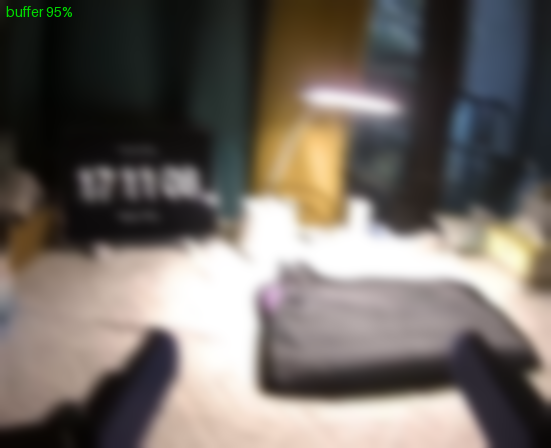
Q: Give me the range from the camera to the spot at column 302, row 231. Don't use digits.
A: sixty-six centimetres
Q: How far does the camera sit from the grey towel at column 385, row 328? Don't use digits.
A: thirty-nine centimetres
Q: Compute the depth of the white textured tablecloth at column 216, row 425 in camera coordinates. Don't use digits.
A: twenty-six centimetres
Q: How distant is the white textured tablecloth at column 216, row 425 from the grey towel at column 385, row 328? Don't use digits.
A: twenty-one centimetres
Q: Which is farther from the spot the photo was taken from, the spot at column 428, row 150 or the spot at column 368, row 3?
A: the spot at column 428, row 150
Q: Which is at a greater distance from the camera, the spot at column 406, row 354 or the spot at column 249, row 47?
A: the spot at column 249, row 47
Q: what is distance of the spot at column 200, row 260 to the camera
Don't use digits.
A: fifty-three centimetres
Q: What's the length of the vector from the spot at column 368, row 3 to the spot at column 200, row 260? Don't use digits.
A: forty-seven centimetres
